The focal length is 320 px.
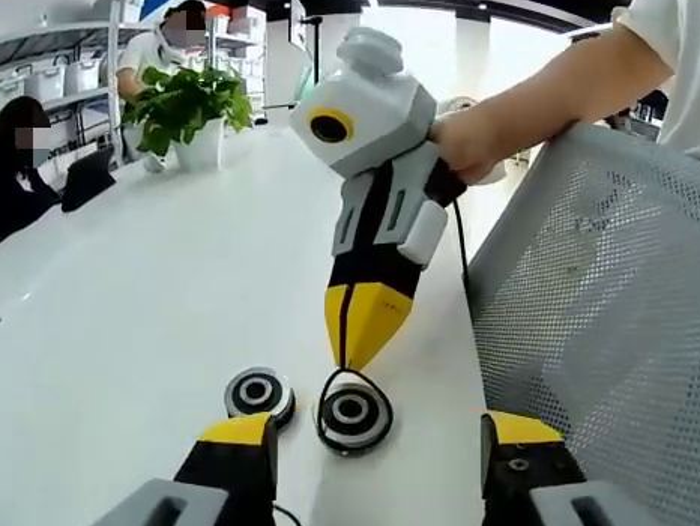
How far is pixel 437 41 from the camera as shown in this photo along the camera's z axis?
428.6 cm

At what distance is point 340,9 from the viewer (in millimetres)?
4203

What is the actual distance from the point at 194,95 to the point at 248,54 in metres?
4.24

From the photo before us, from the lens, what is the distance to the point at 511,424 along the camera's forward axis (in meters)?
0.09

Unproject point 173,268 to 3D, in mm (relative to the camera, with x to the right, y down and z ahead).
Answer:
(-208, 5, 333)

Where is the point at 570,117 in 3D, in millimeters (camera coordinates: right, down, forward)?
(188, -132, 209)

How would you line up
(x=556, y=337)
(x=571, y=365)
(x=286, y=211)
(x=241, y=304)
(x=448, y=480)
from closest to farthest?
(x=448, y=480)
(x=571, y=365)
(x=556, y=337)
(x=241, y=304)
(x=286, y=211)

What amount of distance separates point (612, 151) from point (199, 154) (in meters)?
0.84

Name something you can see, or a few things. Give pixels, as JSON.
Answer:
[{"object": "stretched ring", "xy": [325, 391]}]

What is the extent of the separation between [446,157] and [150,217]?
51.1 cm

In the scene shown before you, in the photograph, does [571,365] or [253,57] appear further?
[253,57]

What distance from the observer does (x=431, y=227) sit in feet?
0.54

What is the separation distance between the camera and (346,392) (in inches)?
6.68

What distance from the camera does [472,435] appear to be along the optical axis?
0.518 feet

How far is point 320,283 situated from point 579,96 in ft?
0.98

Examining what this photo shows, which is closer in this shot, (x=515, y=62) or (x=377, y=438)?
(x=377, y=438)

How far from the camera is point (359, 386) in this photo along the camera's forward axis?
0.17 meters

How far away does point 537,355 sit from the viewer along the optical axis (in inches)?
8.01
